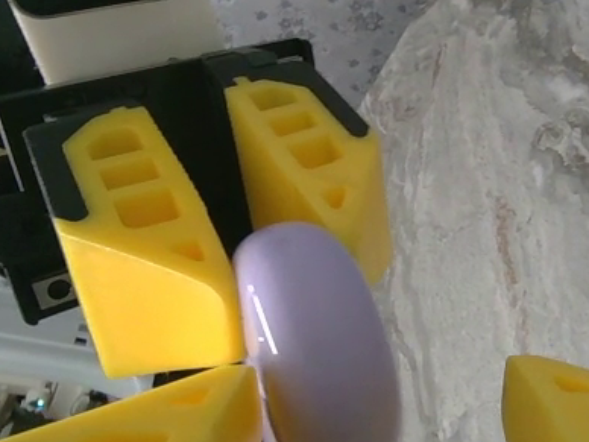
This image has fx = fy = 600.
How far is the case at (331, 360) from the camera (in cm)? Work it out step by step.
Physical span ≈ 2.0 cm
Edges: (259, 377), (389, 348)
Span in the image = √((389 − 259)² + (377 − 348)²) = 133 px
Distance from the camera = focal length × physical span / span in the image = 600 × 2.0 / 133 = 9.0 cm
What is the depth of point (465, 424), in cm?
38.2
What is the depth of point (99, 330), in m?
0.11
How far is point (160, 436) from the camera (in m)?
0.07
